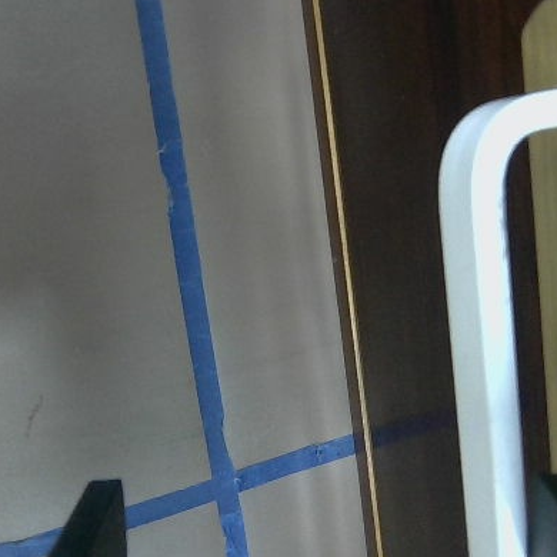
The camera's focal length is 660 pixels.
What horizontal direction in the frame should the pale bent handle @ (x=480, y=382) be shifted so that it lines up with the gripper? left
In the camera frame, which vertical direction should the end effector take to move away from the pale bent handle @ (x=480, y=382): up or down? down
